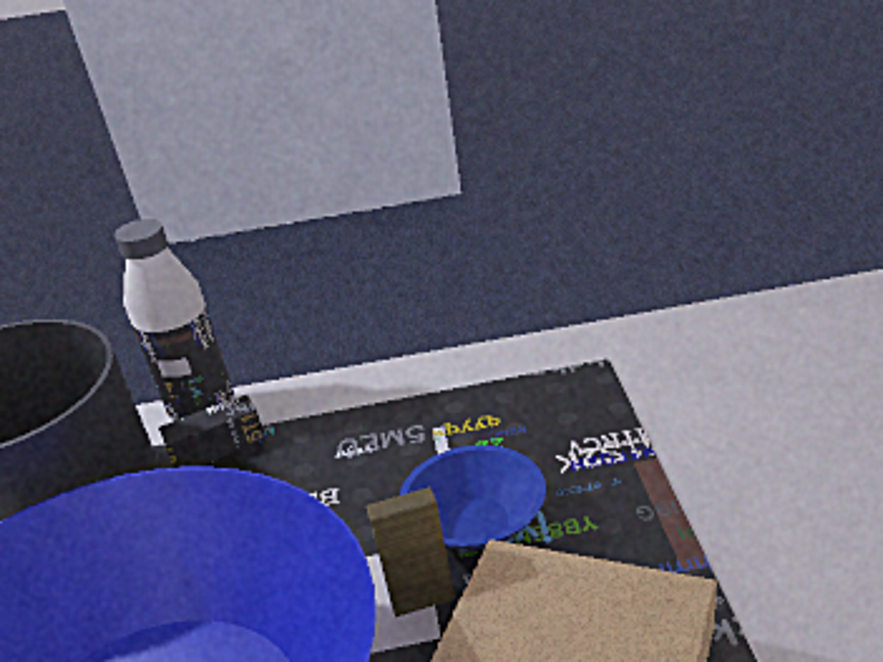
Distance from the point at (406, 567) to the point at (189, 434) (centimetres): 21 centimeters
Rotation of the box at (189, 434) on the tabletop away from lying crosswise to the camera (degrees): 26°
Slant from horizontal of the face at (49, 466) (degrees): 90°
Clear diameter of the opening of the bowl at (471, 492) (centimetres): 8 centimeters
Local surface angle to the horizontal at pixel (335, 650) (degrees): 54°
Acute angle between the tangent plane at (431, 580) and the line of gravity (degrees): 0°
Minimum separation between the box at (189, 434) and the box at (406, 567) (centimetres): 19 centimeters
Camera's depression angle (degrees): 32°
